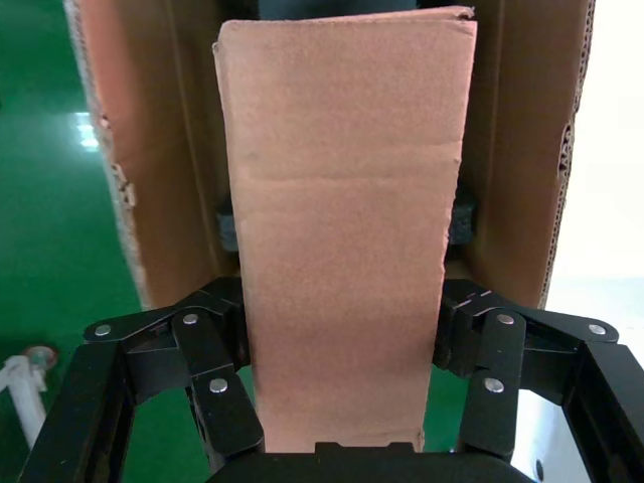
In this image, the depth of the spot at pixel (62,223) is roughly 99.1 cm.
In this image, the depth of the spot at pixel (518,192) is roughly 34.7 cm.
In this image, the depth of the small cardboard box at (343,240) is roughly 11.8 cm.
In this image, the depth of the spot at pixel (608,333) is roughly 11.5 cm.
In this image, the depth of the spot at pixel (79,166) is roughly 92.3 cm.
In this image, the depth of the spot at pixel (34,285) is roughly 107.4 cm.
